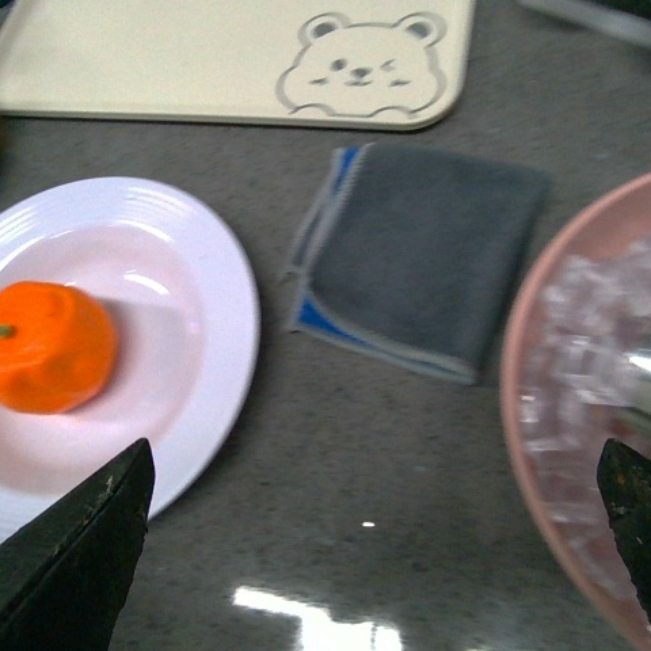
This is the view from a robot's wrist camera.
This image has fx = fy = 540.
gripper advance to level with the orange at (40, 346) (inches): 6.1
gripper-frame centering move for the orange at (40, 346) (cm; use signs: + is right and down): -15.1, 7.2
